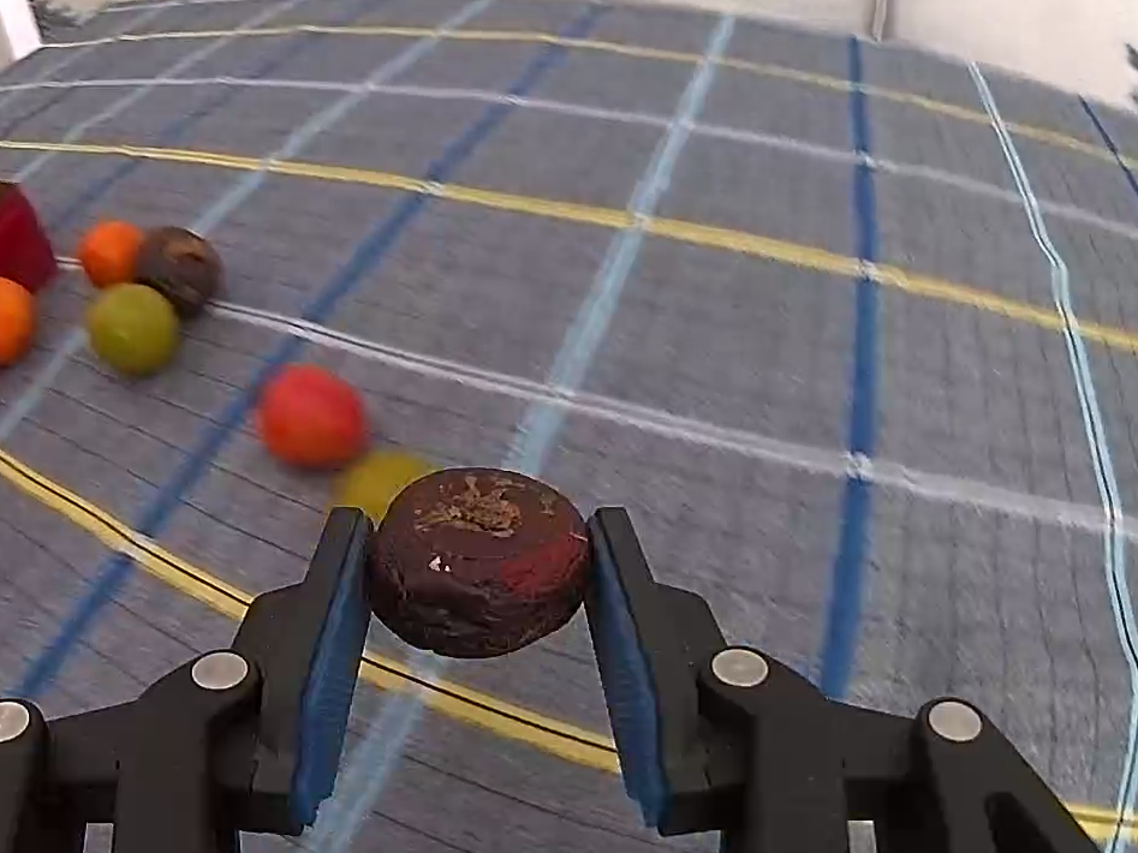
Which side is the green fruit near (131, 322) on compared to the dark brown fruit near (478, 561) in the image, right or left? Left
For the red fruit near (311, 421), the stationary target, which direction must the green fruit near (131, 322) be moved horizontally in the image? Right
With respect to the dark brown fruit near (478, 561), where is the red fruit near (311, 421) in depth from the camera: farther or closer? Farther
